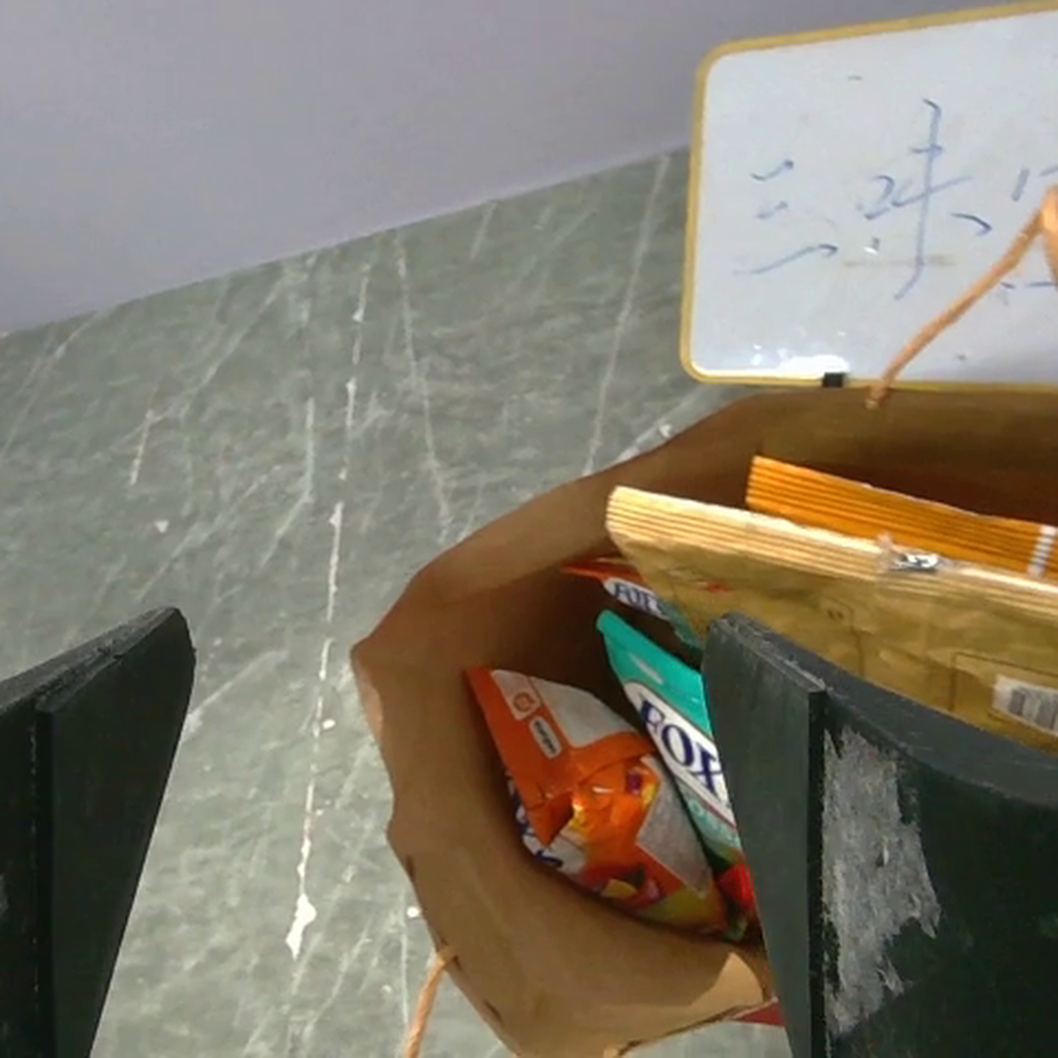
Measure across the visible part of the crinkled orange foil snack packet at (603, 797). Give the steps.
True size ≈ 7.0 cm
Edge pixels: (523, 833), (662, 771)
Size in pixels = √((662 − 523)² + (833 − 771)²) = 152 px
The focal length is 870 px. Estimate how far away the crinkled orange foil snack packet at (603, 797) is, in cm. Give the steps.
Distance = focal length × true size ÷ size in pixels = 870 × 7.0 ÷ 152 = 40.1 cm
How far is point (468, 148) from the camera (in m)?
0.71
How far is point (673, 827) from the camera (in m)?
0.40
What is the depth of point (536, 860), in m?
0.39
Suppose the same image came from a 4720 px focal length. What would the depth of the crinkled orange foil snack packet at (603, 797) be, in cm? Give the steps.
Distance = focal length × true size ÷ size in pixels = 4720 × 7.0 ÷ 152 = 217.4 cm
